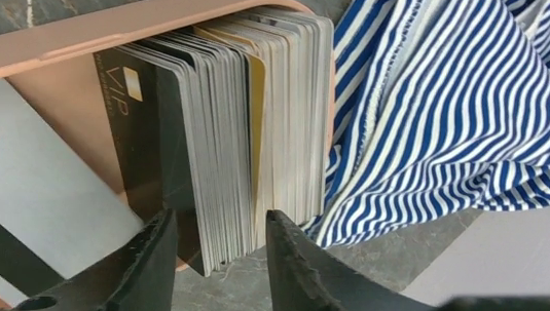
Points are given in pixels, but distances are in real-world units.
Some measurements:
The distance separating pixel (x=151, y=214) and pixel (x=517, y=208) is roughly 12 in.
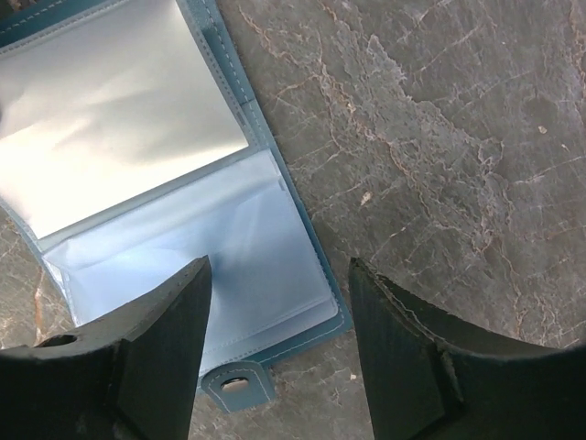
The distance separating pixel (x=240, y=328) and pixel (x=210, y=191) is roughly 2 in.
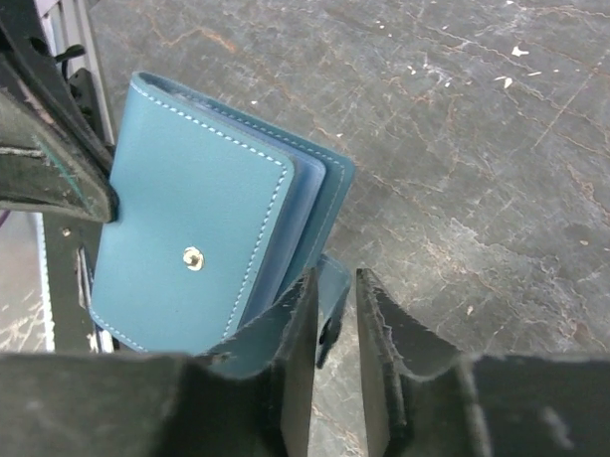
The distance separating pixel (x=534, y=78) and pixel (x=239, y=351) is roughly 11 in.
